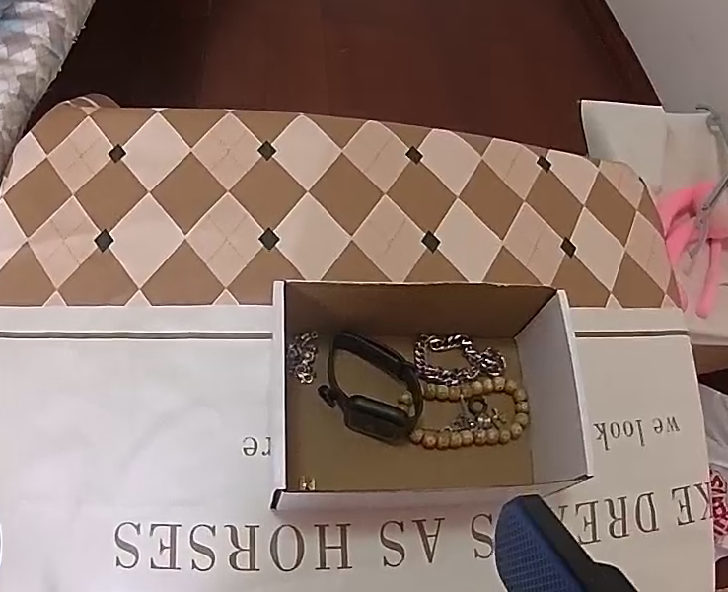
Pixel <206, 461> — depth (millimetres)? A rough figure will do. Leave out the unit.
352
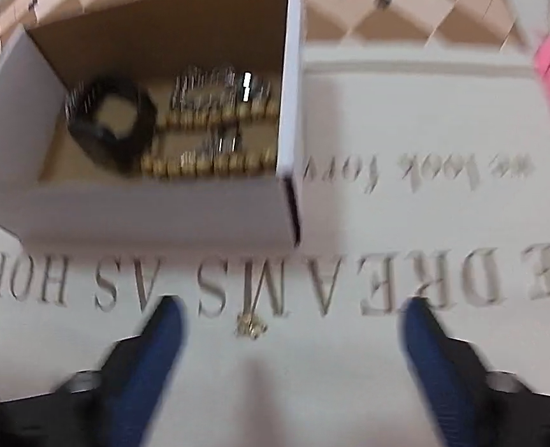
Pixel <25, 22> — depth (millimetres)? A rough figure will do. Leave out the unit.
315
